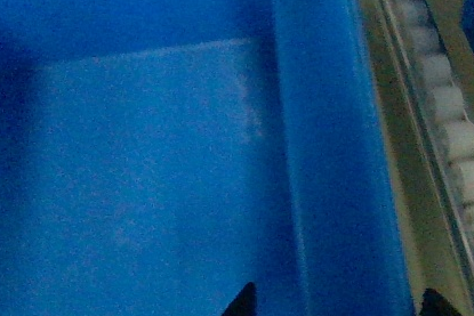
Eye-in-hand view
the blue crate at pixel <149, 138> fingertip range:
7.5 inches.
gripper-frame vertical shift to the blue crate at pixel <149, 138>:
Down 1.4 inches.
